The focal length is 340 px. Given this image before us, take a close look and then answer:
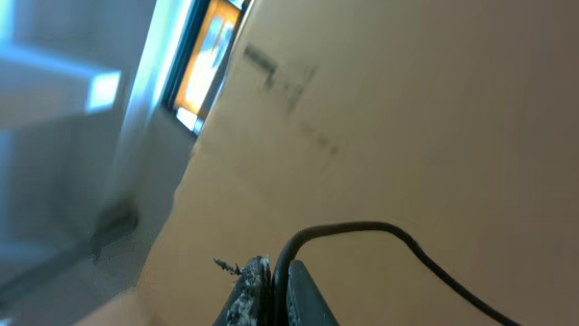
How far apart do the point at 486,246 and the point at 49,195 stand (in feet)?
14.579

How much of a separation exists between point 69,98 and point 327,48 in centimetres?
285.6

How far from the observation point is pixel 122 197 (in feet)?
13.535

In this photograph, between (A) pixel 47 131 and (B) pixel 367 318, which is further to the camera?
(A) pixel 47 131

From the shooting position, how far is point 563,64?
36.8 centimetres

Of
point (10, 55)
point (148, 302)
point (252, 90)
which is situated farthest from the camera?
point (10, 55)

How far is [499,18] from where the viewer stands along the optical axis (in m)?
0.379

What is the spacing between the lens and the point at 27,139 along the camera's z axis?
3.024 meters

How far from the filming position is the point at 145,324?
112.4 cm

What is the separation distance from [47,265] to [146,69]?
9.345 ft

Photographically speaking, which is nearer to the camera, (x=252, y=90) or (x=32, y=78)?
(x=252, y=90)

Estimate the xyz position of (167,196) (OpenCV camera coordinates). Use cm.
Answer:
(-146.2, 39.7, 402.7)

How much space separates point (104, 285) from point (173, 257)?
4227 mm

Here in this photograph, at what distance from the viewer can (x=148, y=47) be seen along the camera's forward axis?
2.782 m

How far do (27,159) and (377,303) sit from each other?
3.727 metres

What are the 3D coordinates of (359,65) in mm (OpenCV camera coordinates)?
(99, -138, 471)

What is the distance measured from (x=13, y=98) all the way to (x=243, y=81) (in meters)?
2.472

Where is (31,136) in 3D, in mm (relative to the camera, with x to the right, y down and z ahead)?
(-2368, -239, 3032)

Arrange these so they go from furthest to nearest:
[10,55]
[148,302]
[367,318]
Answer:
[10,55], [148,302], [367,318]

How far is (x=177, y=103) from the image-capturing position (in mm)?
3539

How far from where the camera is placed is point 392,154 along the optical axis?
1.625 feet

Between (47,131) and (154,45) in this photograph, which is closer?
(154,45)

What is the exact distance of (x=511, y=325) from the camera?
495mm
